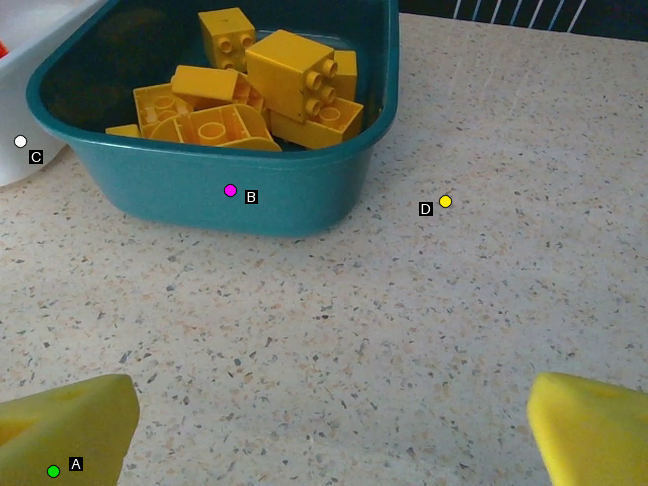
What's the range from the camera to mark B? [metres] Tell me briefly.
The depth is 0.168 m.
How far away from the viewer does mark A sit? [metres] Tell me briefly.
Maybe 0.067 m.
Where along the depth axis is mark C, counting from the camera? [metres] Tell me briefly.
0.206 m or so.
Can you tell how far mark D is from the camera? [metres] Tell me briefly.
Its depth is about 0.232 m.
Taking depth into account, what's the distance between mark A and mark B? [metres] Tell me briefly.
The distance is about 0.118 m.
